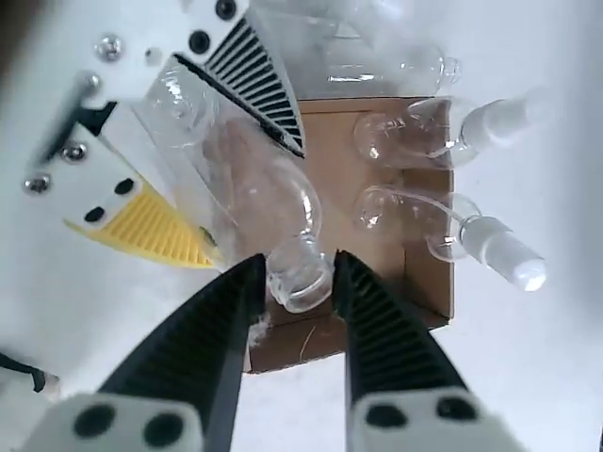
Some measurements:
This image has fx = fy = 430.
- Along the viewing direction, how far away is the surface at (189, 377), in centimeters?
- ~8.6cm
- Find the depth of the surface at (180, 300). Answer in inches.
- ~12.1in
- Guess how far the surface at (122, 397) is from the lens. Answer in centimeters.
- ~7.5cm
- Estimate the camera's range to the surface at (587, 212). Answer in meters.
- ~0.419m
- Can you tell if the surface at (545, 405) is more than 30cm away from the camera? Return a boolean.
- true
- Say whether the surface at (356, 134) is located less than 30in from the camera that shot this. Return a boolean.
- true
